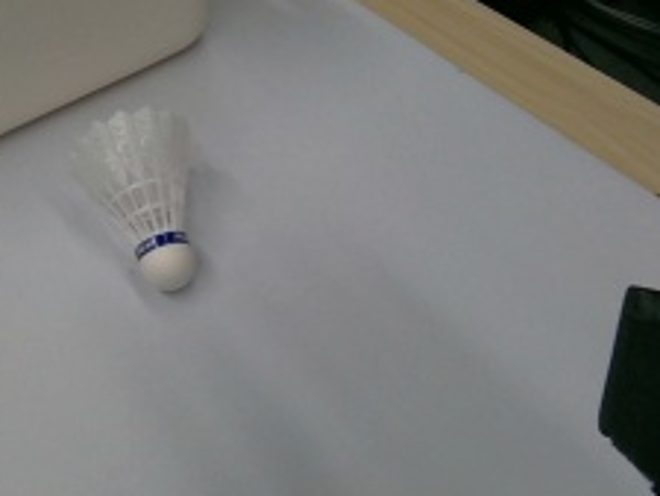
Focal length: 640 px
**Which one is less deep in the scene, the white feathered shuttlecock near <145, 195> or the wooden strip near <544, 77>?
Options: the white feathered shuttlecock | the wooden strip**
the white feathered shuttlecock

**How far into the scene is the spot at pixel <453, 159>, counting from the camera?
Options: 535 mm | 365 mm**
365 mm

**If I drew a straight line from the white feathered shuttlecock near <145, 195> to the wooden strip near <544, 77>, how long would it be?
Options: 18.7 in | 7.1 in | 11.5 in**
11.5 in

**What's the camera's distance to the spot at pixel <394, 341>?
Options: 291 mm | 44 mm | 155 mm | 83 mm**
291 mm

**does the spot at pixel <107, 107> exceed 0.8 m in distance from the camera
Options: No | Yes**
No

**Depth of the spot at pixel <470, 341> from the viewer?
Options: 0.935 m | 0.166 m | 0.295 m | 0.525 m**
0.295 m

